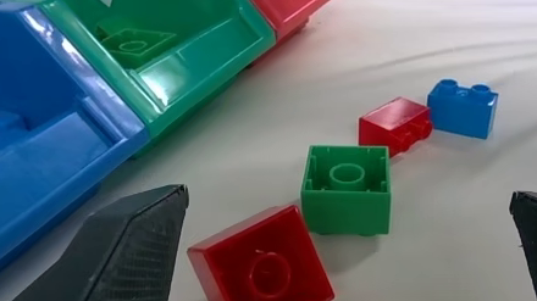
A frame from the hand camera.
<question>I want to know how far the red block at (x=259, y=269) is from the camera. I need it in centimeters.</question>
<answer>14.3cm.</answer>
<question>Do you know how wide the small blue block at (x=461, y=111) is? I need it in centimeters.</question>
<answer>2.3cm.</answer>
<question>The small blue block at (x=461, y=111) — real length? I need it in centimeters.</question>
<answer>3.3cm.</answer>
